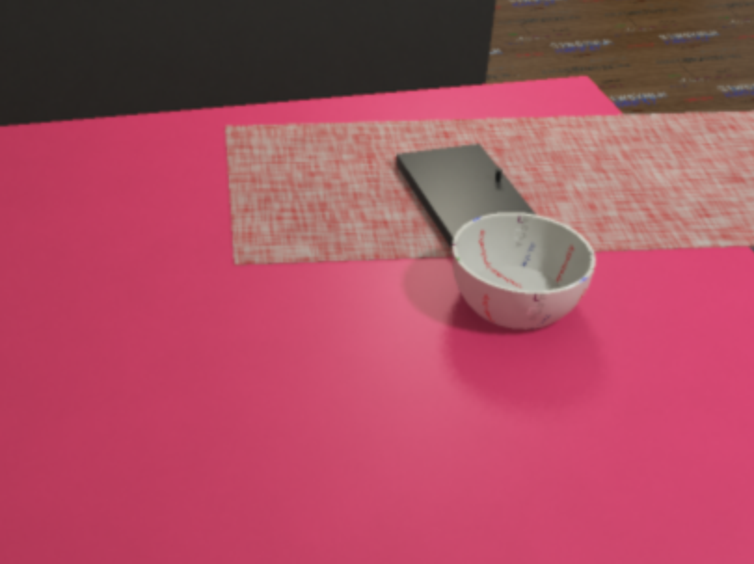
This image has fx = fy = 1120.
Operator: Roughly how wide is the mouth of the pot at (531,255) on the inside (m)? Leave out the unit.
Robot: 0.100
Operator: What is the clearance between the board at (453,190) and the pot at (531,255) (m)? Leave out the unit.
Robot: 0.015
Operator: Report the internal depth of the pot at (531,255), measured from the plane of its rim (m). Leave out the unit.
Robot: 0.041
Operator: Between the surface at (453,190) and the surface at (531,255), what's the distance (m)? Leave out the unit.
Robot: 0.110
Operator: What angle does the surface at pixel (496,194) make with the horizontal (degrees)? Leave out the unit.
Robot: 0
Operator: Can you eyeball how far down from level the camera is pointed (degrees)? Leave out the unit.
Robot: 36
